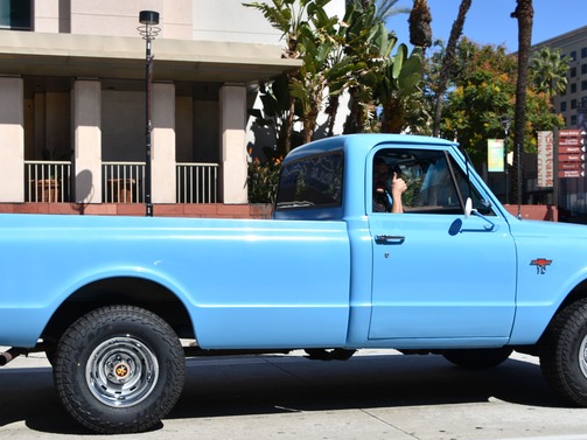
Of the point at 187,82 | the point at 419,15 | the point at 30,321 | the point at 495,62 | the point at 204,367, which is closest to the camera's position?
the point at 30,321

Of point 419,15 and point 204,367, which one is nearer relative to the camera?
point 204,367

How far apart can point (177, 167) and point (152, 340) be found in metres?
19.5

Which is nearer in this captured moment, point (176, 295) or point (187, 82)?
point (176, 295)

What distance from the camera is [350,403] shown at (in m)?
7.04

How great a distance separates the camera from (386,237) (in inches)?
247

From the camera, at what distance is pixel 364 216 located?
6360 mm

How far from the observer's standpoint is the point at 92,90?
906 inches

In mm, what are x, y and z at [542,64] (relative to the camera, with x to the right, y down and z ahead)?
(22310, -13932, 78203)

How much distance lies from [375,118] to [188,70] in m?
6.81

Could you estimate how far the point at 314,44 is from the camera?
76.9 feet

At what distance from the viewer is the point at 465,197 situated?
22.1 ft

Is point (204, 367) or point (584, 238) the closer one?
point (584, 238)

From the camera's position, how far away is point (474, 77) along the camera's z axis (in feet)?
180

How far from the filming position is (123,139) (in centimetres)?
2514

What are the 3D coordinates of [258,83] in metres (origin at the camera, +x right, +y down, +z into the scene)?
(-0.99, -3.85, 24.50)

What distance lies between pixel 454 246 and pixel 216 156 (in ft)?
67.8

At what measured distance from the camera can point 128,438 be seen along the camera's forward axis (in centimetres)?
580

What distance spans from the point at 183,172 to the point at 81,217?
19235 mm

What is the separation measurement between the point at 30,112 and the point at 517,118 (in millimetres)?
17368

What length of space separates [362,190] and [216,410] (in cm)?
205

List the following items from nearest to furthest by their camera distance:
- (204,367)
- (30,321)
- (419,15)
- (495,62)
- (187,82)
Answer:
(30,321) < (204,367) < (187,82) < (419,15) < (495,62)

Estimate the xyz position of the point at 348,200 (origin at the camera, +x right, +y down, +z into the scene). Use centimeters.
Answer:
(41, -15, 645)
